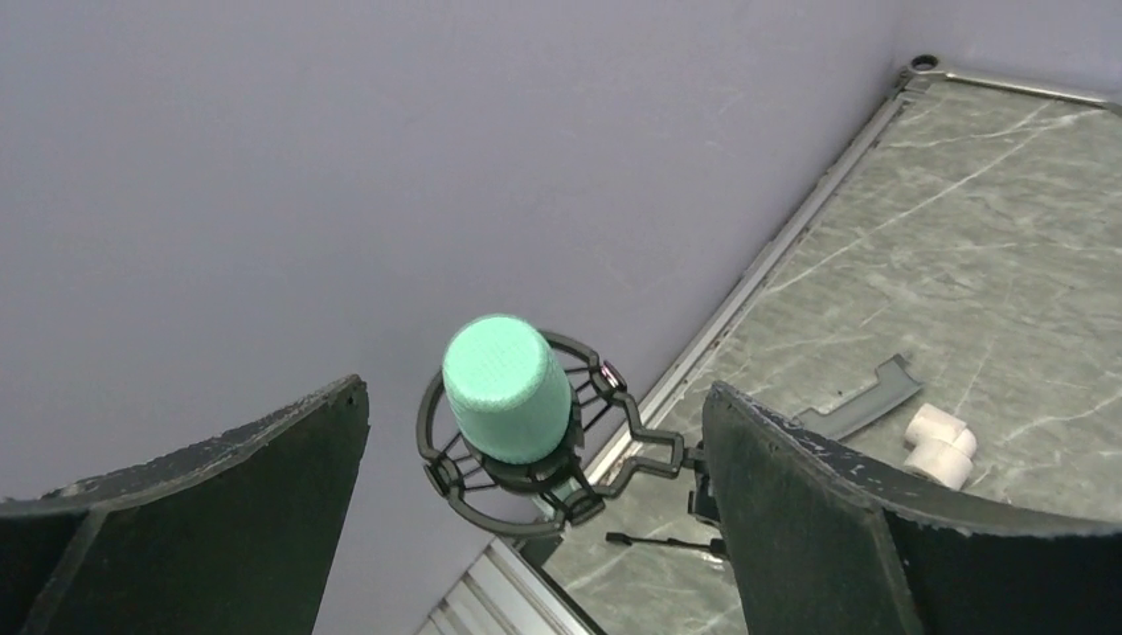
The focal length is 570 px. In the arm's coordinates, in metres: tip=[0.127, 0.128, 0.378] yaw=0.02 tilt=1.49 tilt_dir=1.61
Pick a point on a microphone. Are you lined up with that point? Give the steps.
Microphone: at (527, 386)
Spot straight below the gripper: (692, 601)
Error right in the image ≈ -0.014 m
Error up in the image ≈ 0.016 m
Image right, in the arm's axes = (cos(yaw), sin(yaw)) = (cos(0.02), sin(0.02)) = (1.000, 0.020)
Image up, in the arm's axes = (-sin(yaw), cos(yaw)) = (-0.020, 1.000)
Move = error right × image right + error up × image up = -0.014 × (1.000, 0.020) + 0.016 × (-0.020, 1.000) = (-0.014, 0.016) m
New position = tip + move = (0.127, 0.128) + (-0.014, 0.016) = (0.113, 0.144) m
Length of the move = √((-0.014)² + 0.016²) = 0.021 m
Lined up (within 0.02 m)? 0.021 ≥ 0.02, so no
